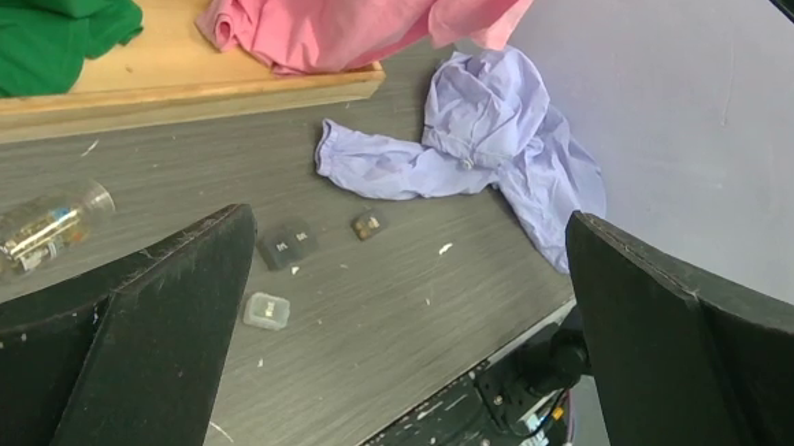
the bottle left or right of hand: left
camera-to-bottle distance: 415 mm
